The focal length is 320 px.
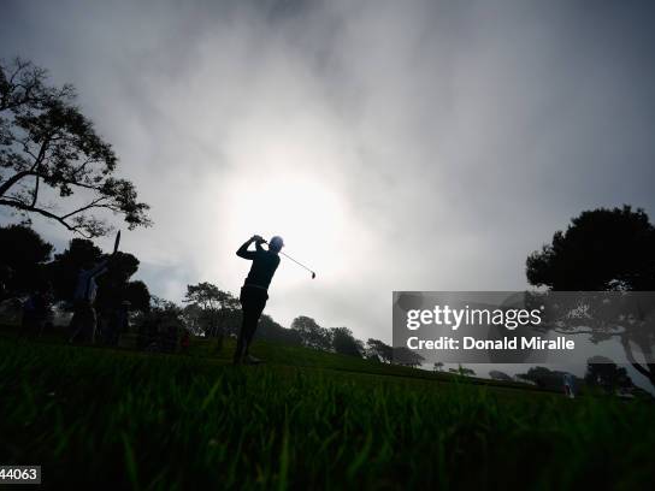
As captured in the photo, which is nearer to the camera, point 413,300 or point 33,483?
point 33,483

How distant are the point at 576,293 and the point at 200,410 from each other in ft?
113

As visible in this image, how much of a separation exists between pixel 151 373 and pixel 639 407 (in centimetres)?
294

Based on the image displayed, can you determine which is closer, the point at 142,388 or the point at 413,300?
the point at 142,388

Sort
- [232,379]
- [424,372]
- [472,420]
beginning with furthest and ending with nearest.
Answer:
[424,372], [232,379], [472,420]

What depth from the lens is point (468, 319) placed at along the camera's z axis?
5008cm

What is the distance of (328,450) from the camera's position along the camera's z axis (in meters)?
1.31

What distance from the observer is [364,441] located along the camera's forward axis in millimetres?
1455

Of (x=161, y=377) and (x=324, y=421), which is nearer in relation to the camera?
(x=324, y=421)

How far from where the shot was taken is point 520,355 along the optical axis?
38994 millimetres

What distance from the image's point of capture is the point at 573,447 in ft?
3.04

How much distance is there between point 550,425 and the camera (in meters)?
1.32

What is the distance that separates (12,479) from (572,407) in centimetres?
252

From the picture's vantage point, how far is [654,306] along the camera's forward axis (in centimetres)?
2484

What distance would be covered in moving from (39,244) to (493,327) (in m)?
58.5

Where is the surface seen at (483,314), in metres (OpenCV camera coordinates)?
(23.66, 10.55, 48.09)

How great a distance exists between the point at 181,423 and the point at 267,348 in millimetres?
23653

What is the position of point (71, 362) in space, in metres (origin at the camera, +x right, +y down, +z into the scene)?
(-1.98, 0.91, 2.43)

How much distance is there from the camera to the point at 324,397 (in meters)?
2.15

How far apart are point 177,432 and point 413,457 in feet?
2.91

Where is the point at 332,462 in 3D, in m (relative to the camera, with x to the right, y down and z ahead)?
(0.02, 0.82, 1.18)

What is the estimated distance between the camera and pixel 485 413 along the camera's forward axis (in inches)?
61.2

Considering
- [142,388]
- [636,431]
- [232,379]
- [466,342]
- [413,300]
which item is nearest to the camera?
[636,431]
